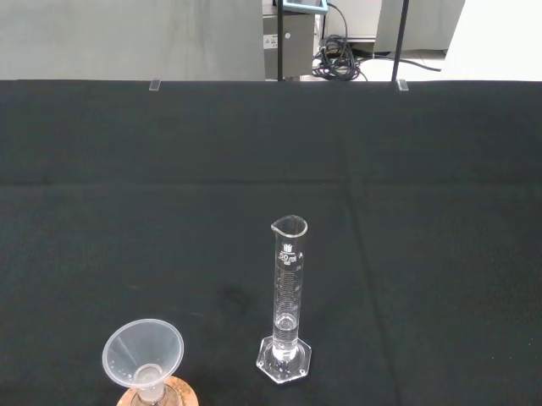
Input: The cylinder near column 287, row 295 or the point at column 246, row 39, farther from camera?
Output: The point at column 246, row 39
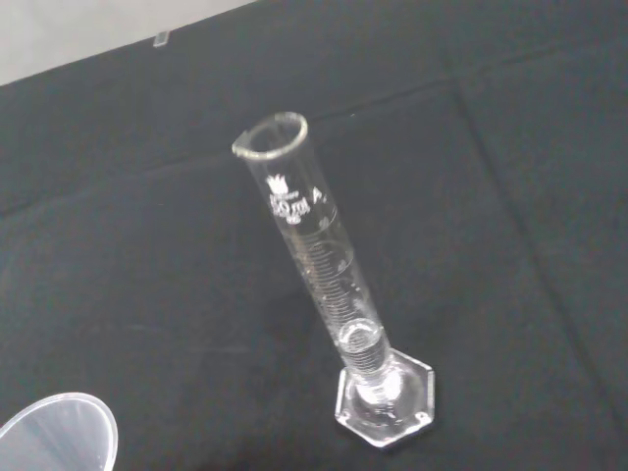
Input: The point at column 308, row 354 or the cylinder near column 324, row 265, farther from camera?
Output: The point at column 308, row 354
